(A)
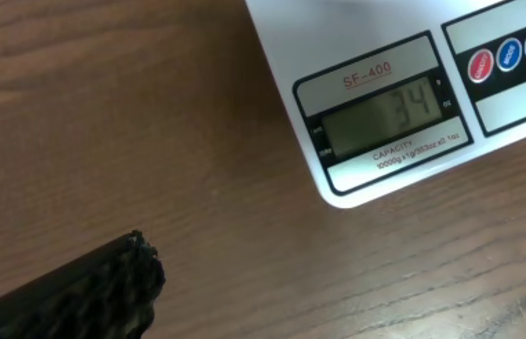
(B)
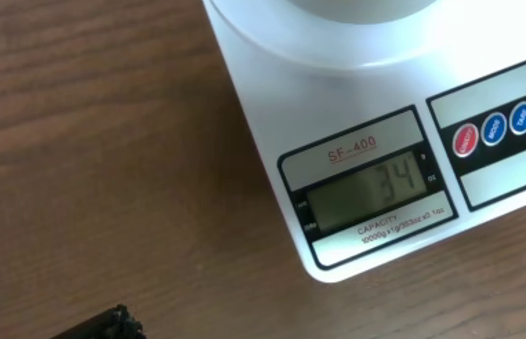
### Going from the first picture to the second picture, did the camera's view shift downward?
no

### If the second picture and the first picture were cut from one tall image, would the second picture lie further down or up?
up

